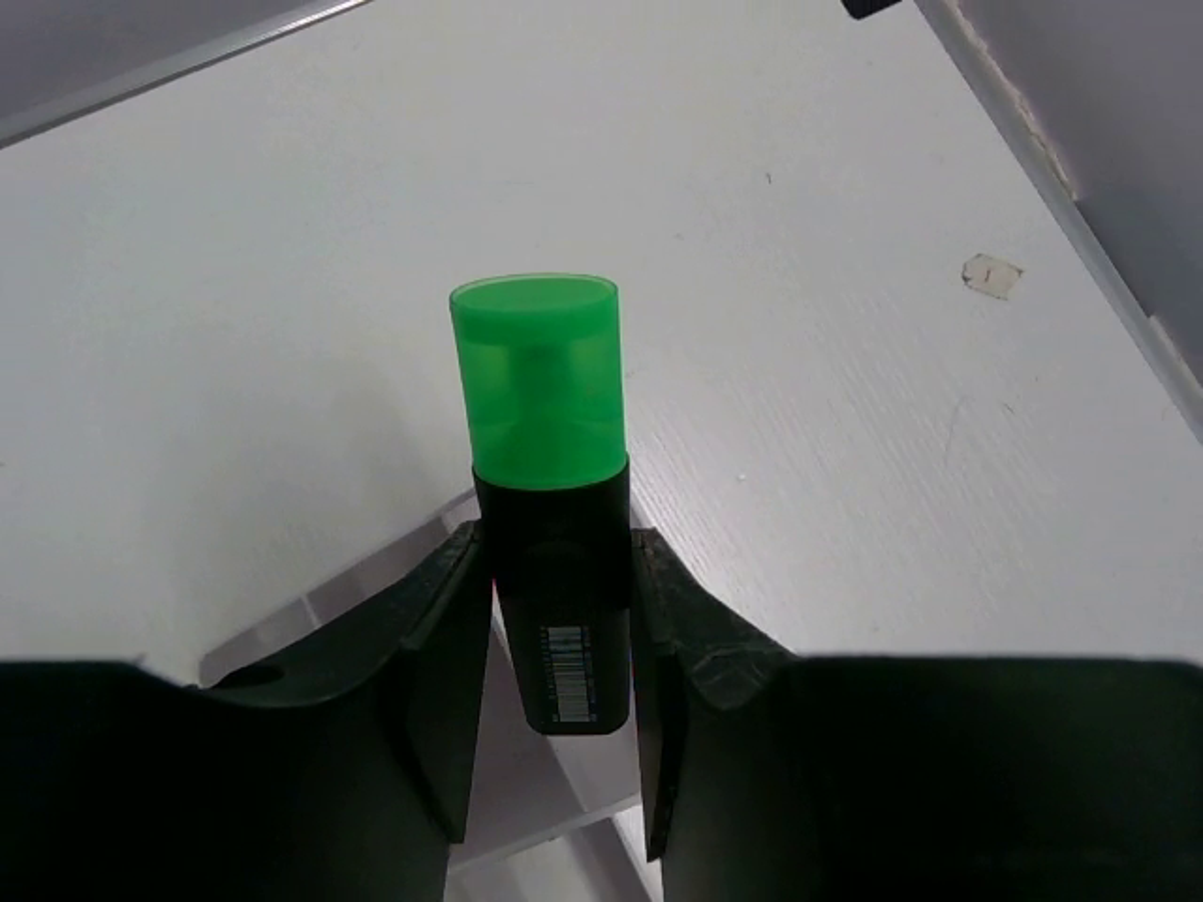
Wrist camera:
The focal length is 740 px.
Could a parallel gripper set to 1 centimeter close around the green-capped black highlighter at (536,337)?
No.
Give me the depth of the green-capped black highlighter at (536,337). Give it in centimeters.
11 centimeters.
